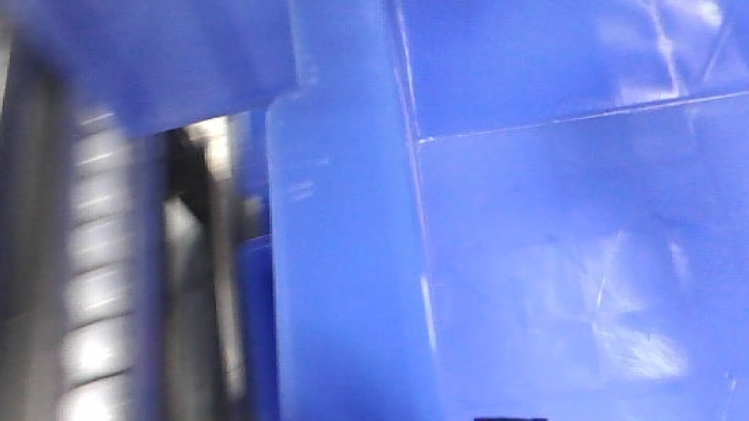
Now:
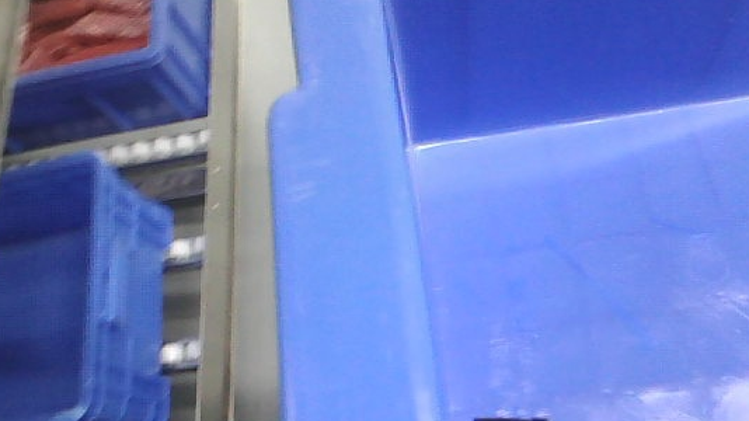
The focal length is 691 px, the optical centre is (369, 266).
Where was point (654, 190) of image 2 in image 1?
[655, 184]
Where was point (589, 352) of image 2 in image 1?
[590, 347]
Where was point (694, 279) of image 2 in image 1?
[696, 274]
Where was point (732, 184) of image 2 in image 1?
[735, 178]
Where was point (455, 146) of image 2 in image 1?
[455, 140]
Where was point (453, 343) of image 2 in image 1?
[453, 338]
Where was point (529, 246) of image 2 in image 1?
[530, 240]
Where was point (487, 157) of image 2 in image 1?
[487, 151]
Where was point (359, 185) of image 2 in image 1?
[357, 177]
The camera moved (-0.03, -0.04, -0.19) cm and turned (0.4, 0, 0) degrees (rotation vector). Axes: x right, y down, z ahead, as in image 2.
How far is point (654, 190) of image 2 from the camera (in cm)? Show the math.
Same point in image 1: (655, 184)
Lens distortion: small
With the camera's turn undone = (655, 184) rotated by (-0.4, 0, 0) degrees = (655, 189)
Parallax in x = 655 - 654 = 1 px, too small to triangulate
Depth by eye: about 29.1 cm
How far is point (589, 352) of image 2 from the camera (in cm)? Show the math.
Same point in image 1: (590, 347)
Lens distortion: small
With the camera's turn undone = (590, 347) rotated by (-0.4, 0, 0) degrees = (590, 352)
Parallax in x = 590 - 589 = 1 px, too small to triangulate
Depth by eye: about 27.2 cm
